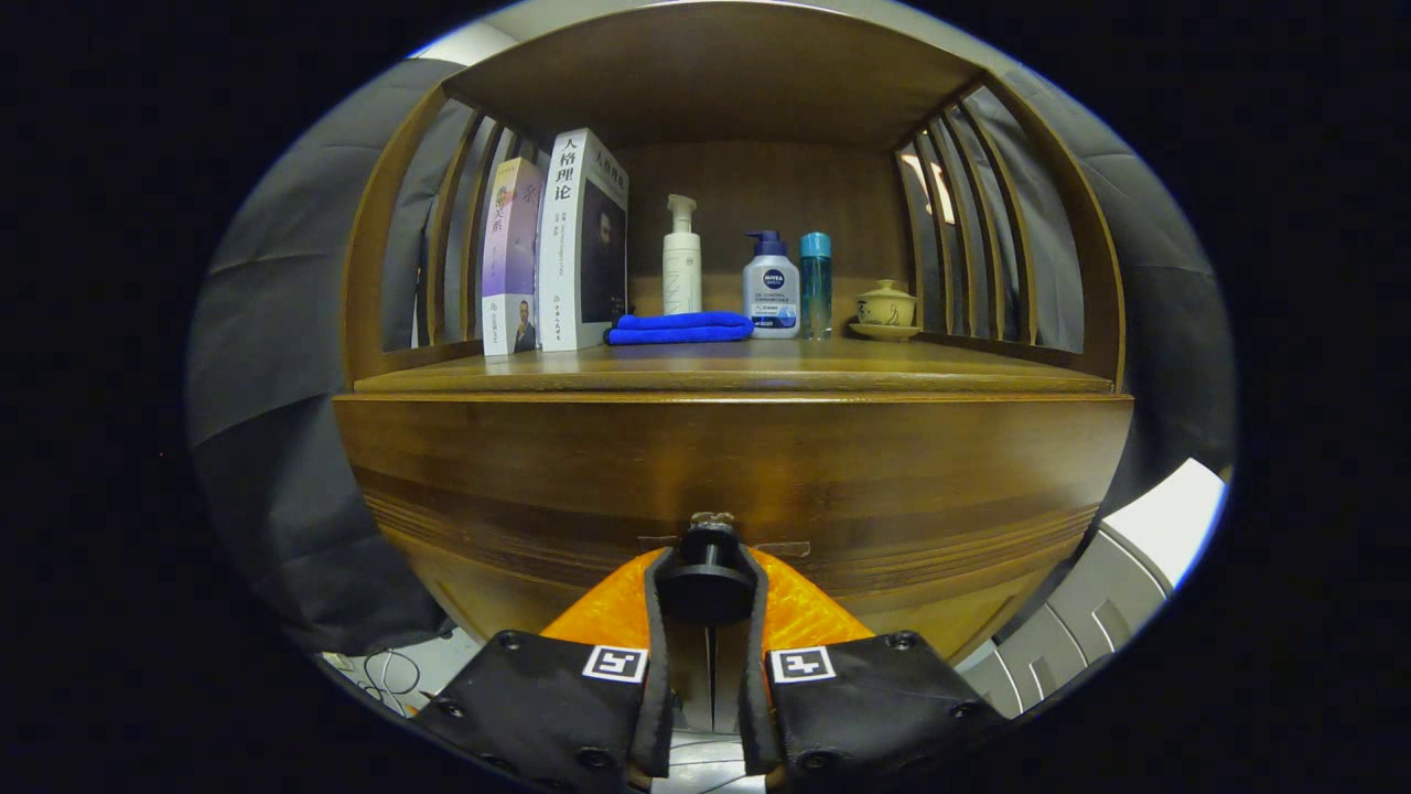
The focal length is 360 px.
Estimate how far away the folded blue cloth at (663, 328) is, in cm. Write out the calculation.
Physical span ~ 13.3 cm
Edge pixels: (609, 330), (753, 325)
Span in pixels = sqrt((753 - 609)**2 + (330 - 325)**2) = 144 px
Distance = focal length * physical span / span in pixels = 360 * 13.3 / 144 = 33.2 cm
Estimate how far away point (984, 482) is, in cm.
14.9
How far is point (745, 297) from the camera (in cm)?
36.8
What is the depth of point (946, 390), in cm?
14.5
